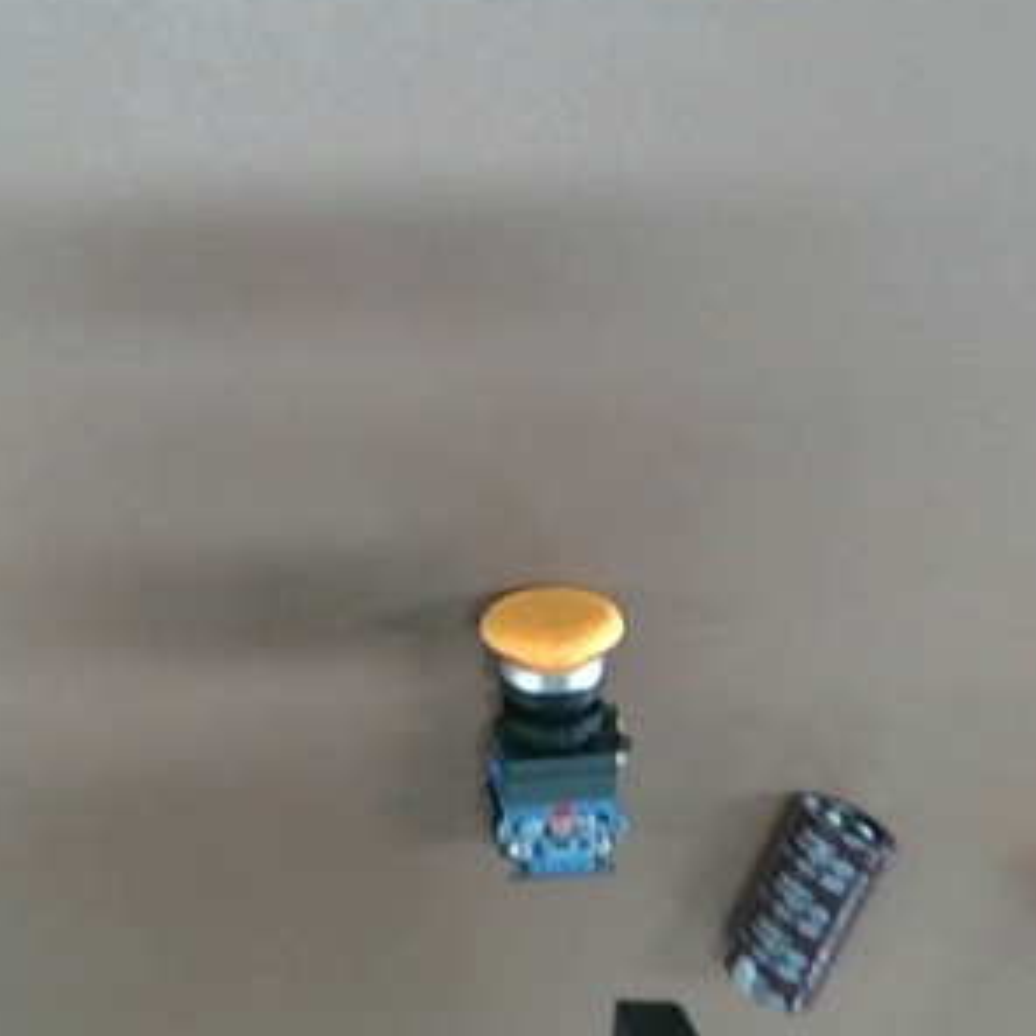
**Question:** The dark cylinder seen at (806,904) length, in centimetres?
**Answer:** about 6.6 centimetres

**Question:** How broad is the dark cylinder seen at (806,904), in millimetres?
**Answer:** about 32 millimetres

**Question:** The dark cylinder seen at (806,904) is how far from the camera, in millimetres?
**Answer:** about 400 millimetres

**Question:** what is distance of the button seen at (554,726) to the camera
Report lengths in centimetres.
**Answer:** about 37.5 centimetres

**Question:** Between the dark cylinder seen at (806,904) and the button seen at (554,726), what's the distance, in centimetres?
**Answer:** about 10.1 centimetres

